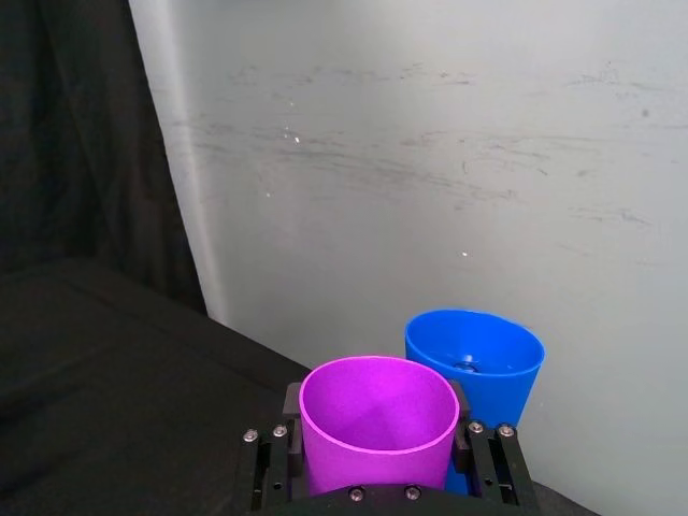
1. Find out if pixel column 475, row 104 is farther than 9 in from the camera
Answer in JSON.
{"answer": true}
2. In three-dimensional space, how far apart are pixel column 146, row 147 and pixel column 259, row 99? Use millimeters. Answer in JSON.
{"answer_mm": 258}
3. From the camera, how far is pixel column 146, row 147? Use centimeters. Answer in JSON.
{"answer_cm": 83.0}
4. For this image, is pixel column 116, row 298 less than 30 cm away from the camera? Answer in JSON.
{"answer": false}
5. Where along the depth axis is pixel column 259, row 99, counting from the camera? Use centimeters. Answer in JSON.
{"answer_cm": 75.5}
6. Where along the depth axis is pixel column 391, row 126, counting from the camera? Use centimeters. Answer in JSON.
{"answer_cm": 62.0}
